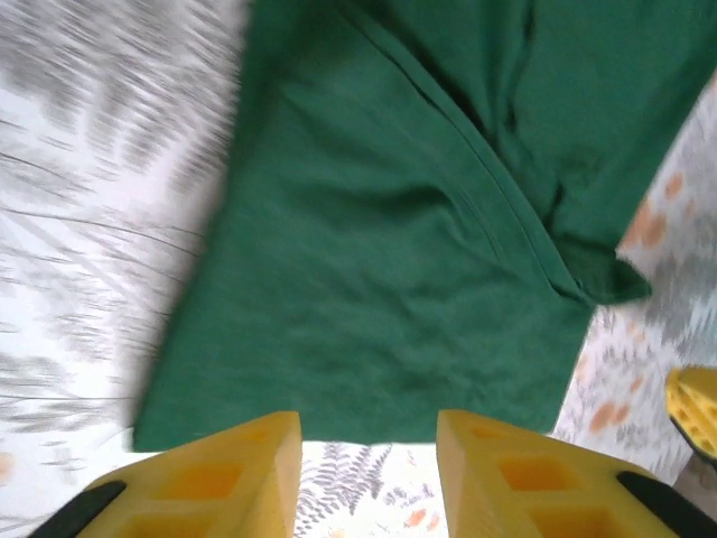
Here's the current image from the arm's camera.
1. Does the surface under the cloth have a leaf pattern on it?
Yes, it does.
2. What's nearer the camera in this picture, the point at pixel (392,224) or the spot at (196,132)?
The spot at (196,132).
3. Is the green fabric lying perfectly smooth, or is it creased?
Creased, with some folds
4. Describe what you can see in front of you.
A dark green piece of fabric lies on a pale surface printed with grey fern-like leaves and small orange shapes. The fabric has wrinkles and a seam or folded edge running diagonally across it. Two yellow gripper fingers reach in from the bottom, and another yellow object is partly visible at the right edge.
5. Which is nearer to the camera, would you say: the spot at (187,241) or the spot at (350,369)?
The spot at (187,241).
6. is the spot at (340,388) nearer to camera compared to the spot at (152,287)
No.
